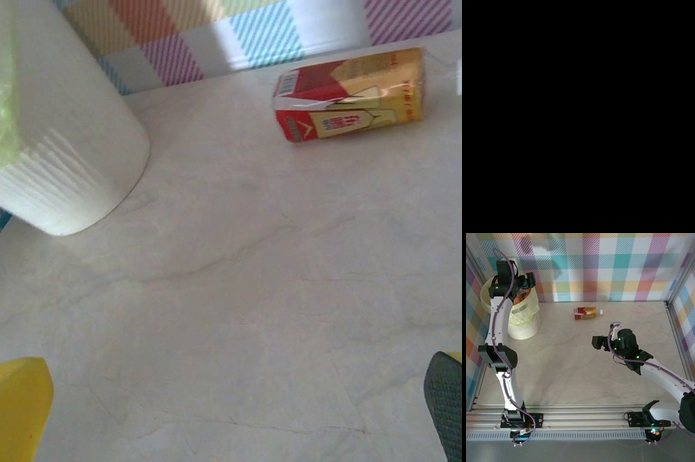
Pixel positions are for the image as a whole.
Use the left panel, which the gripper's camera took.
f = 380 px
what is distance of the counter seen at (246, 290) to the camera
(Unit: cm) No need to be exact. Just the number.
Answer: 35
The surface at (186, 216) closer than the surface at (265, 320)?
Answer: nope
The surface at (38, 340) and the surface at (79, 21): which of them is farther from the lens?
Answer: surface at (79, 21)
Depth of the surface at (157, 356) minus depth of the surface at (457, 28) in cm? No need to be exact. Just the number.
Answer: -6
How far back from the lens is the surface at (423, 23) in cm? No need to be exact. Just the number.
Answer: 43
